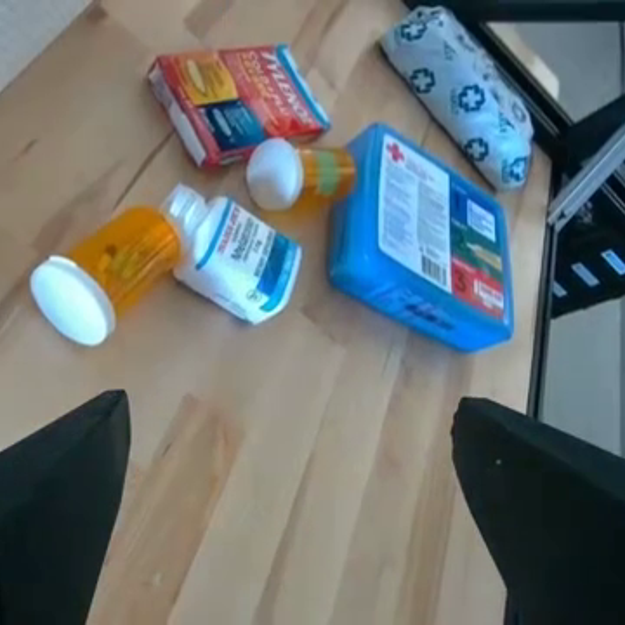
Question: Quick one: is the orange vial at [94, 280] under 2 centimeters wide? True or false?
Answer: false

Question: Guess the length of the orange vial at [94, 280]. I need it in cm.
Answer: around 8 centimeters

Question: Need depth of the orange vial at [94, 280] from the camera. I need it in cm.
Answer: around 27 centimeters

